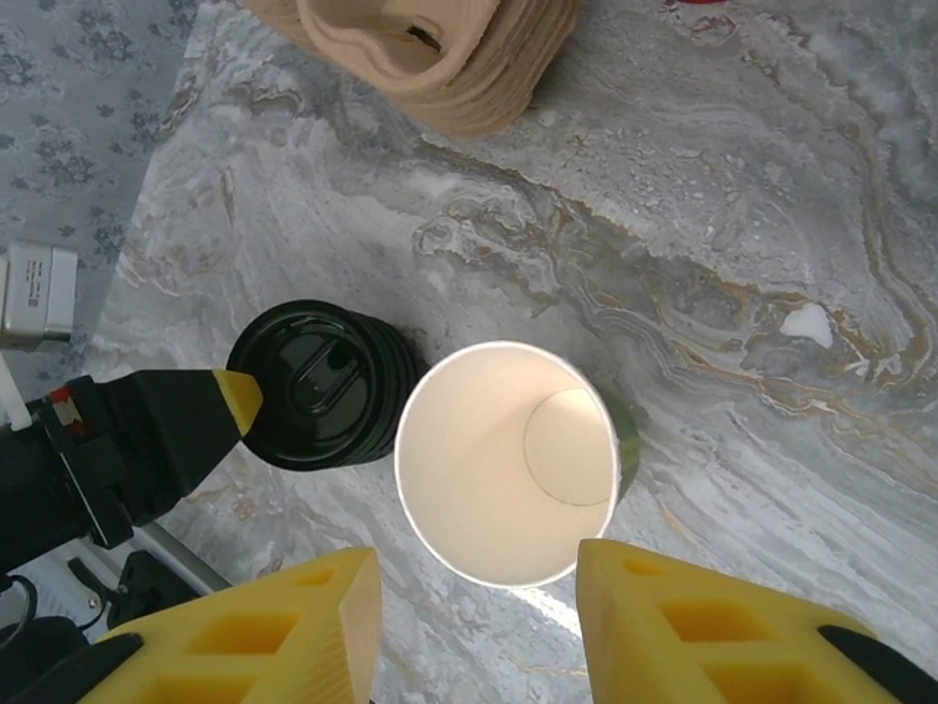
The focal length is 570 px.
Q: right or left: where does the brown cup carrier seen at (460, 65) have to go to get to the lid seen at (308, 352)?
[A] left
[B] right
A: A
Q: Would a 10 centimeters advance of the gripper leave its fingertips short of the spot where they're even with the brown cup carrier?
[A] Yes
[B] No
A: A
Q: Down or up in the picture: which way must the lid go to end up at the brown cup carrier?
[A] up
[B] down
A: A
